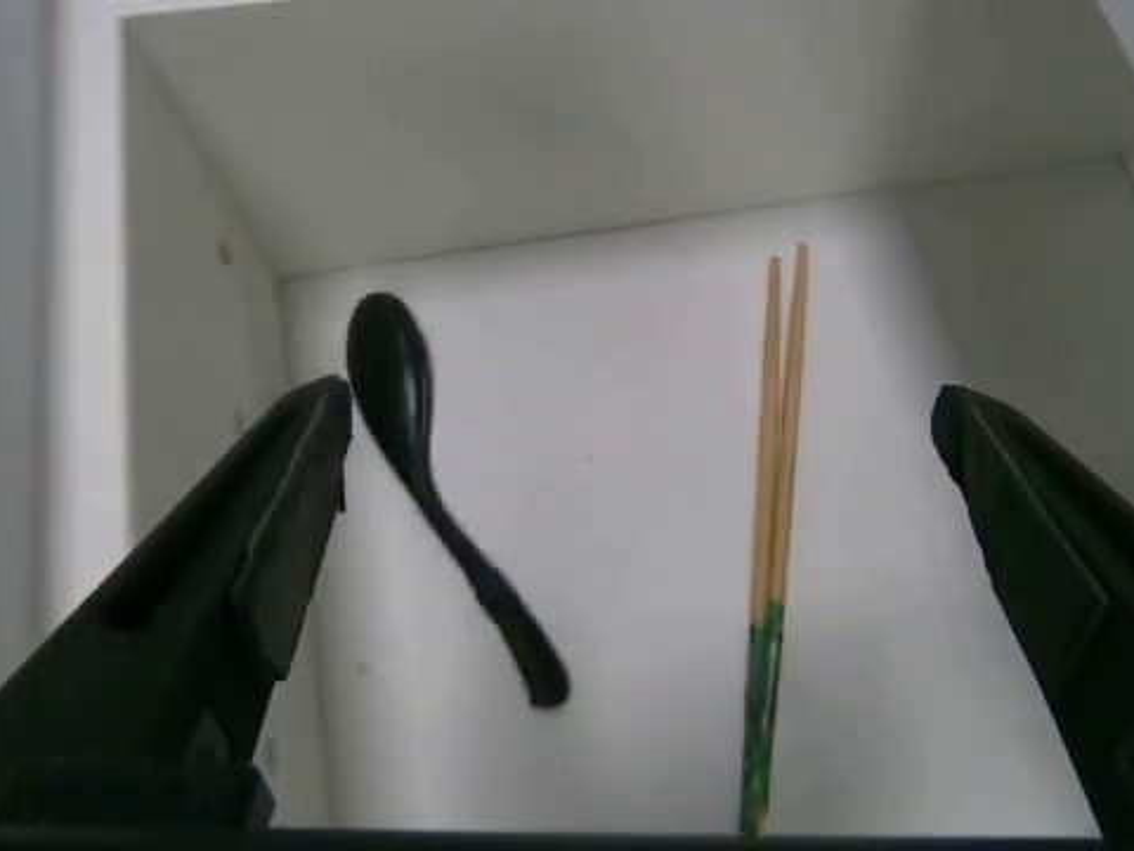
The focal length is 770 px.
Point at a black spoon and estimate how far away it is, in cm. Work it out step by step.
Position in the image: (438, 514)
Edge pixels: (360, 300), (533, 705)
Apparent span = √((533 − 360)² + (705 − 300)²) = 440 px
Actual span ≈ 17.9 cm
Depth = focal length × actual span / apparent span = 770 × 17.9 / 440 = 31.3 cm
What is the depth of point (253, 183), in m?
0.285
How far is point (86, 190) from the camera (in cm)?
20.5
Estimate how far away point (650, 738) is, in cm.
26.6
